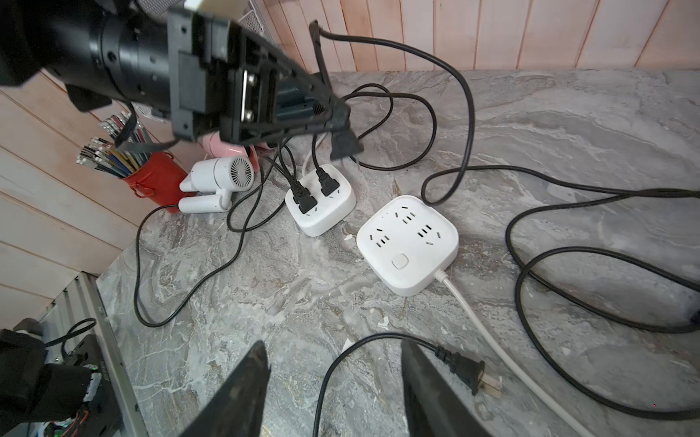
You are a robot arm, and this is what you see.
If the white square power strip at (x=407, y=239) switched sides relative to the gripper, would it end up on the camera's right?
no

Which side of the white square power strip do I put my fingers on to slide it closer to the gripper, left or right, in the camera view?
right

